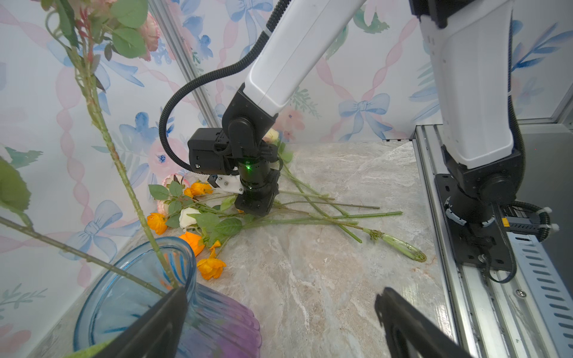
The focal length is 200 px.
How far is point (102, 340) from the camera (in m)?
0.164
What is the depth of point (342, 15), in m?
0.184
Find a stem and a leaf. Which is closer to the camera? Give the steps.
Stem: at (112, 269), depth ~ 19.5 cm
Leaf: at (128, 40), depth ~ 22.7 cm
Comparison: 19.5 < 22.7
Closer: stem
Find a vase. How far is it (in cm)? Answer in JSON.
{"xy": [221, 332], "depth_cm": 23.0}
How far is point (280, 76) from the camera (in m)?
0.220
